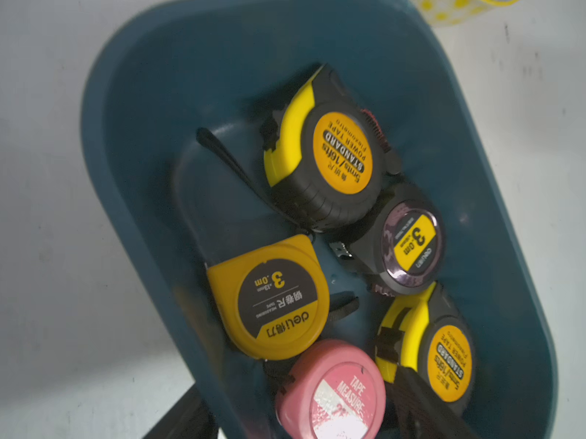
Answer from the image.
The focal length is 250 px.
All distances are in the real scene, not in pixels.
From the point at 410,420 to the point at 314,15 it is 154 mm.
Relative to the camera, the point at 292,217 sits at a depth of 145 mm.
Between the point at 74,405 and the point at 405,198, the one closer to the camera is the point at 74,405.
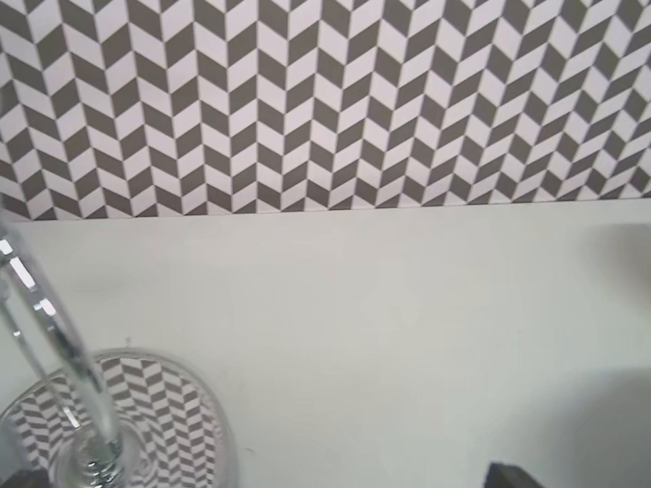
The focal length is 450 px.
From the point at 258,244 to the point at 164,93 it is 155 mm.
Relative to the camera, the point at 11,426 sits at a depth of 252 mm.
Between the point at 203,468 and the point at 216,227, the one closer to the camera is the point at 203,468.
